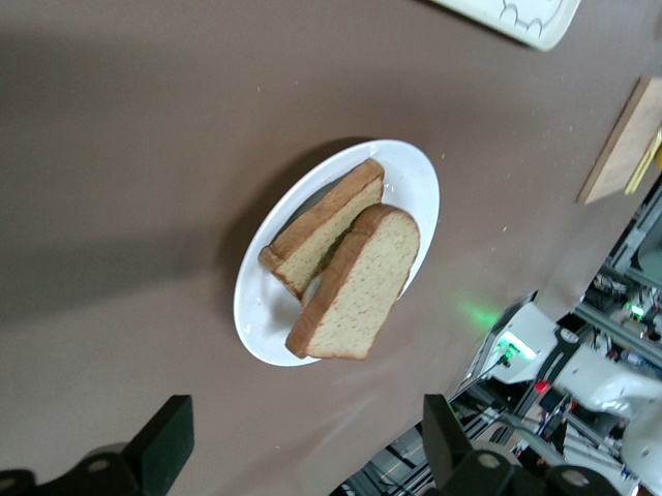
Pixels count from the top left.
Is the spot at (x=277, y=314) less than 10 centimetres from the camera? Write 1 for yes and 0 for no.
0
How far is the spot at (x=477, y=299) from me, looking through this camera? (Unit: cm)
70.3 centimetres
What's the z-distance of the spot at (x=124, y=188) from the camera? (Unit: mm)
226 millimetres
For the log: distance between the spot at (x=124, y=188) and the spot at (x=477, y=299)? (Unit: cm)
61.5 centimetres
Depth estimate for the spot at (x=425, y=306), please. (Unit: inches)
22.7 inches
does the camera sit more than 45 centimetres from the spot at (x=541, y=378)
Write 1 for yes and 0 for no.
1
